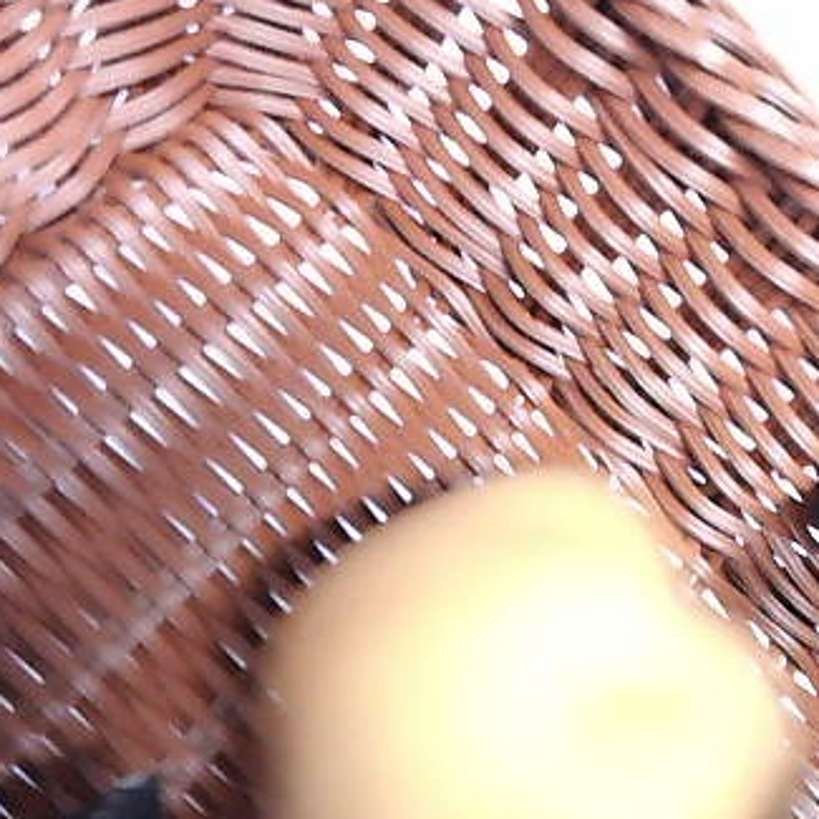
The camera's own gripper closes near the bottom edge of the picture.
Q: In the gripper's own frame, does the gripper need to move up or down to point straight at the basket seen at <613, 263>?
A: up
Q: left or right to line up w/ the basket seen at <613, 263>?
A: right
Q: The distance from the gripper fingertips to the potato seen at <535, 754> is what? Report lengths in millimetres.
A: 22 millimetres
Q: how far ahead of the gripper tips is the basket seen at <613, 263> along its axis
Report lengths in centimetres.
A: 9.1 centimetres
